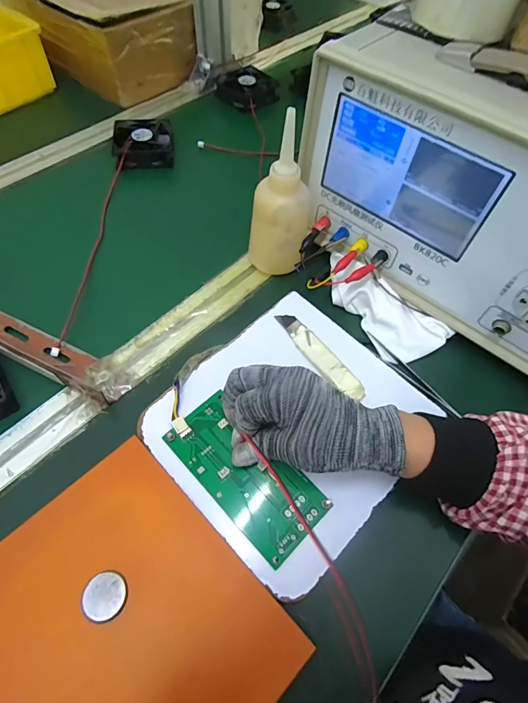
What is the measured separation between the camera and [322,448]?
271mm

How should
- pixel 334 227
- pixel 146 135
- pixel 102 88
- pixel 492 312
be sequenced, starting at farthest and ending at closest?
pixel 102 88
pixel 146 135
pixel 334 227
pixel 492 312

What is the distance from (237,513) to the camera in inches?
11.76

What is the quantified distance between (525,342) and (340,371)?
0.177m

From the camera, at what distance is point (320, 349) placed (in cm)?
37.1

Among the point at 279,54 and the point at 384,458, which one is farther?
the point at 279,54

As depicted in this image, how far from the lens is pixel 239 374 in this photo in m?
0.299

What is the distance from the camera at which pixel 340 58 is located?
0.310m

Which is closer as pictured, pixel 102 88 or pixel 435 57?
pixel 435 57

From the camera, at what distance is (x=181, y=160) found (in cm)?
55.2

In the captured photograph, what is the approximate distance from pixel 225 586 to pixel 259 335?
21.4cm

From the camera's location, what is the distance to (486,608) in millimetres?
803

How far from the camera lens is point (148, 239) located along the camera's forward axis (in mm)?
536

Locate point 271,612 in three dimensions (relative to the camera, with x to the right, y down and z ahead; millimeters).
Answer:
(5, 178, 265)

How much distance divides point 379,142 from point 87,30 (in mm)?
484

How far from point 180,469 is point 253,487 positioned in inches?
2.38

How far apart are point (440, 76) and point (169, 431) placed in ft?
1.150

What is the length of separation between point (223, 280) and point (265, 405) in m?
0.206

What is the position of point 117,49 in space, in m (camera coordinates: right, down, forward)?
(-0.206, -0.426, 0.547)

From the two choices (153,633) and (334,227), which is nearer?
(153,633)

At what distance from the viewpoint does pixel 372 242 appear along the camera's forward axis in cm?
41.0

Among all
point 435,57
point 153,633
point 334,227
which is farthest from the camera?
point 334,227

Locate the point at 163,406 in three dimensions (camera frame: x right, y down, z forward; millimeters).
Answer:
(-88, 49, 338)
